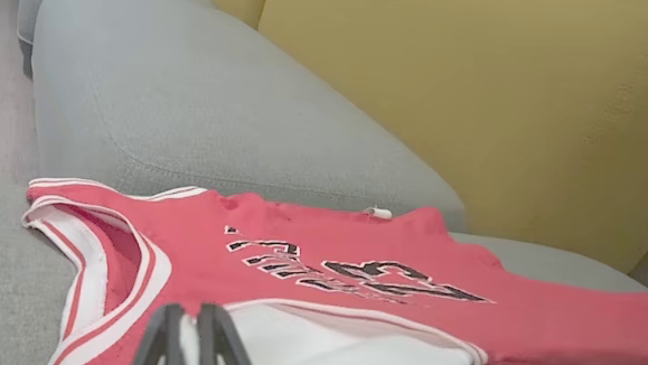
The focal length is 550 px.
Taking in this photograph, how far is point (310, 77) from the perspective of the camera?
117.2 cm

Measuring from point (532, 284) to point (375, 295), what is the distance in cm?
13.5

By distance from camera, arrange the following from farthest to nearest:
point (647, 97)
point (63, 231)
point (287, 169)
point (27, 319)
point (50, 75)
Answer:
point (50, 75), point (647, 97), point (287, 169), point (63, 231), point (27, 319)

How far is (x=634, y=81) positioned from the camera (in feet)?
2.659

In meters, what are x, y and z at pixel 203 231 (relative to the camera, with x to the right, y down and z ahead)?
(-0.083, 0.033, 0.377)

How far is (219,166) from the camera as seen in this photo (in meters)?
0.633

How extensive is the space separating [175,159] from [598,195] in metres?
0.596

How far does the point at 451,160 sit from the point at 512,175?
0.112m

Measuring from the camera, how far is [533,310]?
14.20 inches

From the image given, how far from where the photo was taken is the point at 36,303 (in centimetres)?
25.5

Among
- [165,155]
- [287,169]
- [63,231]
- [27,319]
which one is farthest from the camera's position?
[287,169]

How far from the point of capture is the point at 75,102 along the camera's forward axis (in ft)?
2.424

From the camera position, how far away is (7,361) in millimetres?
215

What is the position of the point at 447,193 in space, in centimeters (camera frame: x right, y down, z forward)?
(17.2, 1.9, 86.3)

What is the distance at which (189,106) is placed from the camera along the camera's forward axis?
2.338 ft

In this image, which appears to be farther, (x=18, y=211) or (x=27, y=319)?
(x=18, y=211)

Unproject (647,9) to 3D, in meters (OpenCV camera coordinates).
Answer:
(0.394, -0.209, 0.826)

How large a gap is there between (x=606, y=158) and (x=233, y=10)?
1.265m

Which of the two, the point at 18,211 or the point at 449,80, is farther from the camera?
the point at 449,80

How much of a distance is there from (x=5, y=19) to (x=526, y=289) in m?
2.239

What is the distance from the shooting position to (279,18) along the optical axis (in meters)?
1.586

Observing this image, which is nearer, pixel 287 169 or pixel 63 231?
pixel 63 231

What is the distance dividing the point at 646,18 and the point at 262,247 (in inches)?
26.03
